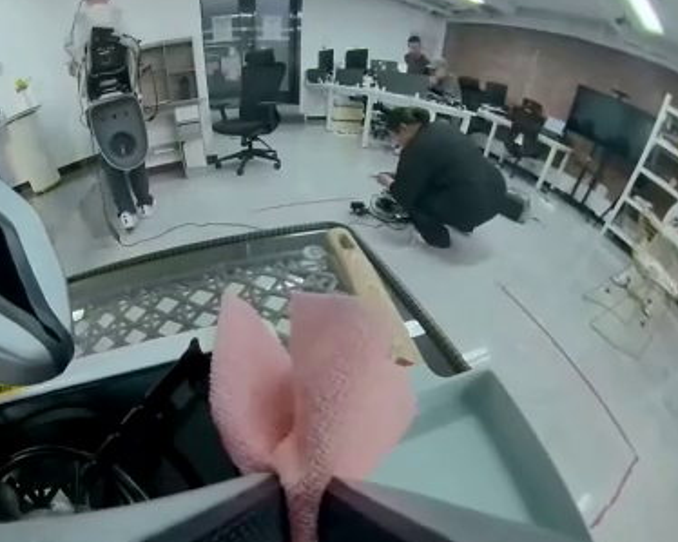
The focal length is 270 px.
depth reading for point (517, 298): 5 ft
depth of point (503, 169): 13 ft
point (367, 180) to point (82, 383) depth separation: 8 ft
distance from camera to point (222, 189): 7 ft
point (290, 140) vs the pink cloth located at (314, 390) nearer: the pink cloth located at (314, 390)
